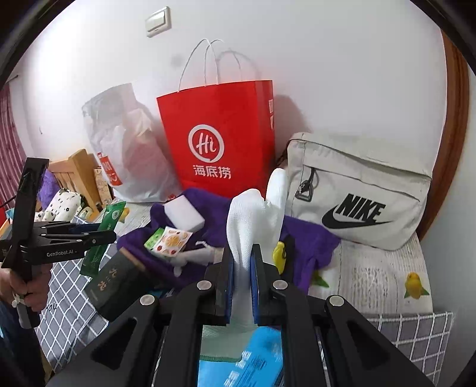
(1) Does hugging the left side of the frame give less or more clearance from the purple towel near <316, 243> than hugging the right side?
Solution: more
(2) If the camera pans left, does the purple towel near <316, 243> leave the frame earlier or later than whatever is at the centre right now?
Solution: earlier
